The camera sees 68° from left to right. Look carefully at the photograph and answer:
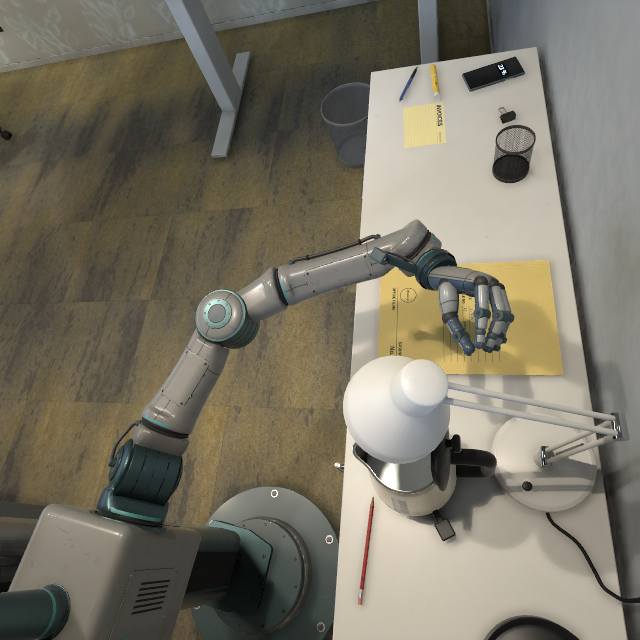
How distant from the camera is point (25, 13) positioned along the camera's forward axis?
121.10 inches

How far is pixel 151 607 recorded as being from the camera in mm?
747

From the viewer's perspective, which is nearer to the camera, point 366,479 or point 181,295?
point 366,479

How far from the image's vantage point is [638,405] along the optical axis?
0.683 meters

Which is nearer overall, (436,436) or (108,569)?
(436,436)

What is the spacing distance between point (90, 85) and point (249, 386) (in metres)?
2.546

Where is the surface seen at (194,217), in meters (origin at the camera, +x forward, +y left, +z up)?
(2.383, 0.637, 0.521)

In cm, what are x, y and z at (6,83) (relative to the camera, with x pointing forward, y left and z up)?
(341.9, 228.4, 172.3)

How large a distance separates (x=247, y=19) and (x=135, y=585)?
3.227 meters

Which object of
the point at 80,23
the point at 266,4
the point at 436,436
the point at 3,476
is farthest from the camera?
the point at 80,23

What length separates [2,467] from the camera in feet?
6.612

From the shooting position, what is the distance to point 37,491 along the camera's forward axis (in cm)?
192.5

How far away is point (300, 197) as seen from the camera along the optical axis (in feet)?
7.449

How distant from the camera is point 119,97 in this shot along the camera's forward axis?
299.9 centimetres

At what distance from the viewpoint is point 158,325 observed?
214.3cm

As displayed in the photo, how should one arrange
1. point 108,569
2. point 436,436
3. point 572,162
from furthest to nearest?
point 572,162, point 108,569, point 436,436

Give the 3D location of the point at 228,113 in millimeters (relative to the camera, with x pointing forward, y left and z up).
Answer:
(2622, 511, 1154)

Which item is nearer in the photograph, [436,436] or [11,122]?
[436,436]

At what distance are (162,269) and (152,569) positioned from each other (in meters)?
1.744

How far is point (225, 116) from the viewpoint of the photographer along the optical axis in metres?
2.617

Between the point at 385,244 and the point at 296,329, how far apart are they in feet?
4.055

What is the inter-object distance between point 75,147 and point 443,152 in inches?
100.95

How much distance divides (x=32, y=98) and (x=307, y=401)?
303.6cm
